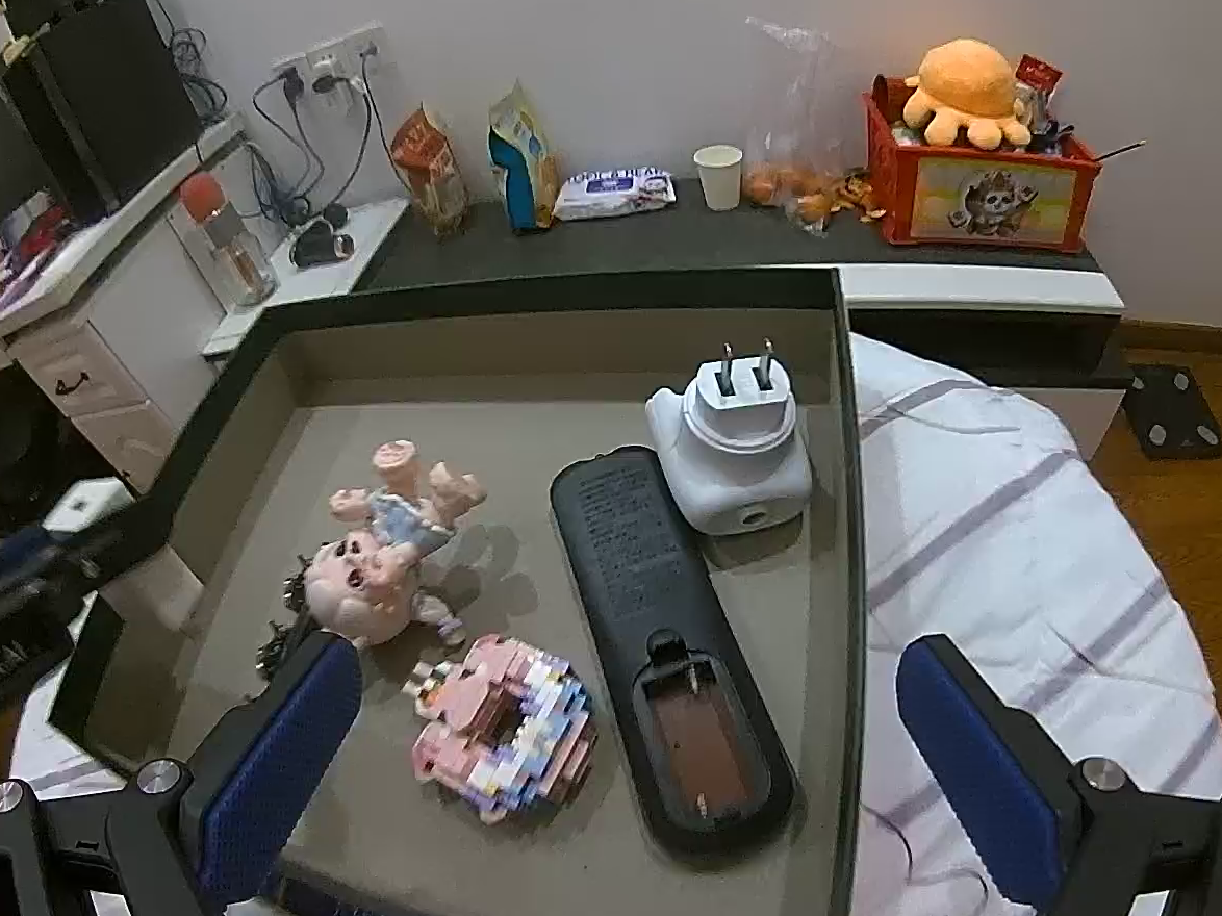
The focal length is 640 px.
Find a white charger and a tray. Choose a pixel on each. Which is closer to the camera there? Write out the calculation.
White charger: pixel (727, 437), depth ≈ 20.2 cm
Tray: pixel (507, 381), depth ≈ 29.3 cm
Depths: 20.2 < 29.3
Closer to the camera: white charger
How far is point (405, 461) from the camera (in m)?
0.207
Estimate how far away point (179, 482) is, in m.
0.243
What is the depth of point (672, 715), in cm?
18.1
